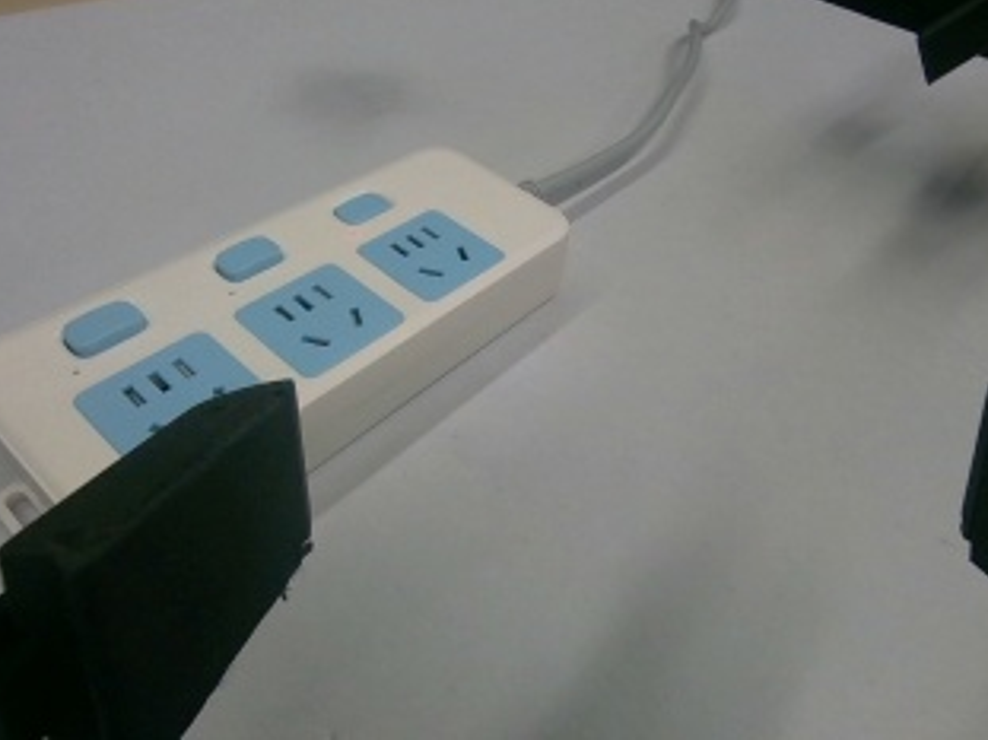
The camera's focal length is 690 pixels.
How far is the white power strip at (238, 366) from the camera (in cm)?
19.0
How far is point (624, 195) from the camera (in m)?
0.308
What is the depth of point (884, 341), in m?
0.267
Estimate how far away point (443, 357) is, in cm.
21.1
